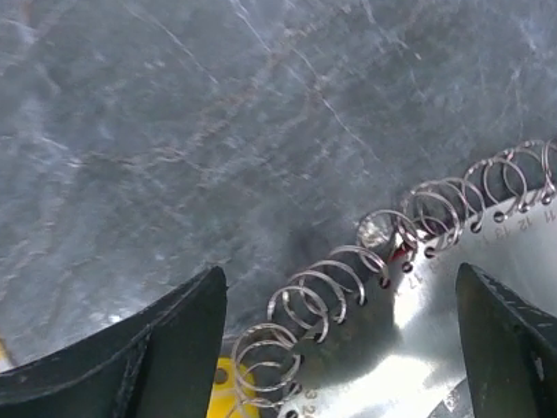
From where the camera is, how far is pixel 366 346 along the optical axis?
189 millimetres

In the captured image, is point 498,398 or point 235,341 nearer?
point 498,398

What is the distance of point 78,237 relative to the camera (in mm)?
188

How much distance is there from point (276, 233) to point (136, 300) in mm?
52

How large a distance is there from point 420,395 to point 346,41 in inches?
5.10

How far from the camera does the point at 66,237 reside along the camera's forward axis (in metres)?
0.188

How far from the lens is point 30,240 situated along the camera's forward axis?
0.187m

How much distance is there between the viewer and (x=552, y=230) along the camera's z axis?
191mm

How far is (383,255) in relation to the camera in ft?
0.620

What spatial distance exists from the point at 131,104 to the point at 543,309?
165 millimetres

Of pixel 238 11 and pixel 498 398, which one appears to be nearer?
pixel 498 398

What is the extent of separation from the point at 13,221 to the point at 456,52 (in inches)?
6.42

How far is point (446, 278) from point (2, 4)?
6.96 inches

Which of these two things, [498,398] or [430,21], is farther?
[430,21]

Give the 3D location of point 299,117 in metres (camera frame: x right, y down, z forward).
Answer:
(0.008, -0.032, 0.189)

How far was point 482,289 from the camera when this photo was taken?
12.5cm

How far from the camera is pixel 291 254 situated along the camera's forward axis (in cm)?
18.9

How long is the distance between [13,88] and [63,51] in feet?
0.066

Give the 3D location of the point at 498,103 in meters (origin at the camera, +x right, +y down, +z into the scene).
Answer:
(0.081, -0.039, 0.190)

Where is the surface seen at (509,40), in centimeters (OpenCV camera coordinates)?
(8.6, -6.3, 19.1)

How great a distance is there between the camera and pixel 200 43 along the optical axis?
189 mm
